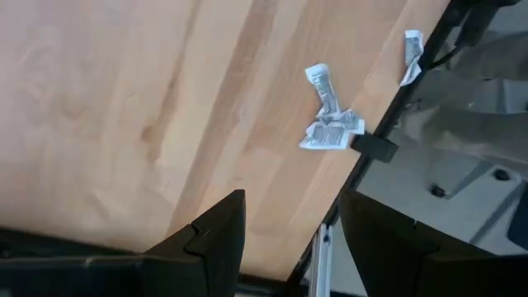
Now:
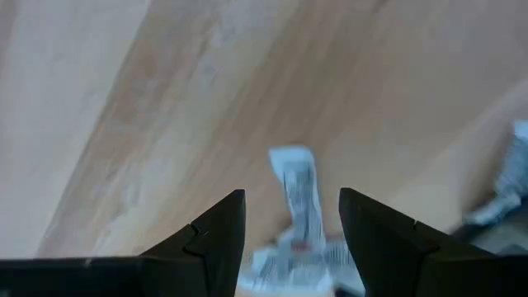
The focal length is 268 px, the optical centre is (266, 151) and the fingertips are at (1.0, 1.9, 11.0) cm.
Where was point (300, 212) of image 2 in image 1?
[325, 97]
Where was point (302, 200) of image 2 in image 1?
[325, 90]
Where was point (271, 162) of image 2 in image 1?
[306, 75]
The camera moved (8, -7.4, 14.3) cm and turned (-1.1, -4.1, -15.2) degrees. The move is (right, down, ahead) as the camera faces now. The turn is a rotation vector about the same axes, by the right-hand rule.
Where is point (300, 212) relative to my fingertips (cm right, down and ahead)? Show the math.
In image 1: (325, 97)
Lens distortion: small
With the camera's turn undone = (325, 97) rotated by (1.1, 4.1, 15.2) degrees = (359, 111)
Shift in y = 111 − 212 = -101 px
Pixels from centre = 111 − 151 = -40 px
Depth = (focal length × move down − pixels from centre × move ahead) ÷ shift = (268 × (-7.4) − (-40) × 14.3) ÷ (-101) = (-1983.2 − (-572)) ÷ (-101) = -1411.2 ÷ (-101) = 14.0 cm
Right of the camera = (x − centre x) × depth ÷ focal length = (300 − 266) × 14.0 ÷ 268 = 1.8 cm
Down from the camera = (y − centre y) × depth ÷ focal length = (212 − 151) × 14.0 ÷ 268 = 3.2 cm
Offset = (right, down, depth) − fingertips = (1.8, 3.2, 14.0) − (1.0, 1.9, 11.0) = (0.8, 1.3, 3.0) cm
Between the fingers? no
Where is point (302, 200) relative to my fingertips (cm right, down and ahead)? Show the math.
In image 1: (325, 90)
Lens distortion: small
With the camera's turn undone = (325, 90) rotated by (1.1, 4.1, 15.2) degrees = (361, 104)
Shift in y = 104 − 200 = -96 px
Pixels from centre = 104 − 151 = -47 px
Depth = (focal length × move down − pixels from centre × move ahead) ÷ shift = (268 × (-7.4) − (-47) × 14.3) ÷ (-96) = (-1983.2 − (-672.1)) ÷ (-96) = -1311.1 ÷ (-96) = 13.7 cm
Right of the camera = (x − centre x) × depth ÷ focal length = (302 − 266) × 13.7 ÷ 268 = 1.8 cm
Down from the camera = (y − centre y) × depth ÷ focal length = (200 − 151) × 13.7 ÷ 268 = 2.5 cm
Offset = (right, down, depth) − fingertips = (1.8, 2.5, 13.7) − (1.0, 1.9, 11.0) = (0.8, 0.6, 2.7) cm
Between the fingers? no
